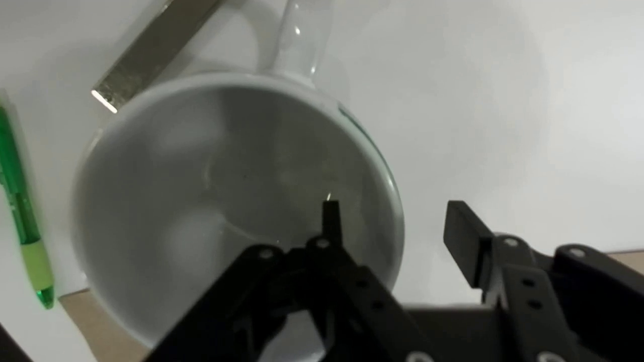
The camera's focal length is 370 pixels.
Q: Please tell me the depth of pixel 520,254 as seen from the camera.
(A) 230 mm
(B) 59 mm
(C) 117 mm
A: C
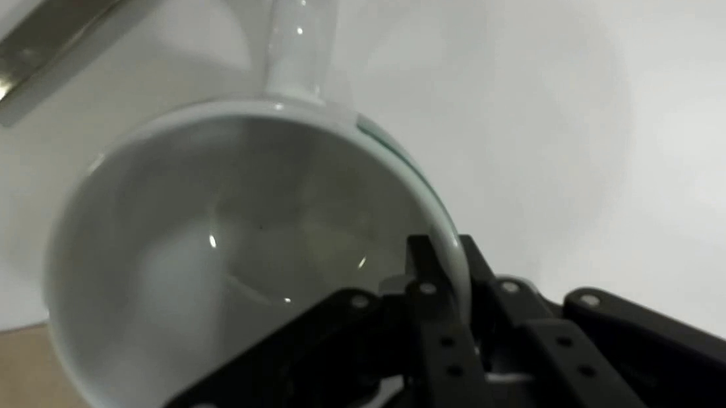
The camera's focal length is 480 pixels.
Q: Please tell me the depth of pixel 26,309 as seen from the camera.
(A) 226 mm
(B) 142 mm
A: A
